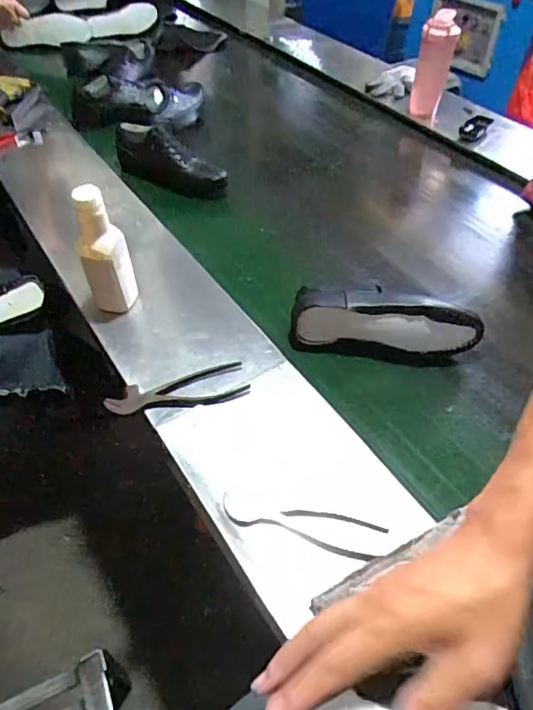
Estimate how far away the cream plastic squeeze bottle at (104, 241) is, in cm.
80.4
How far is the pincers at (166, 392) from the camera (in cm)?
74.9
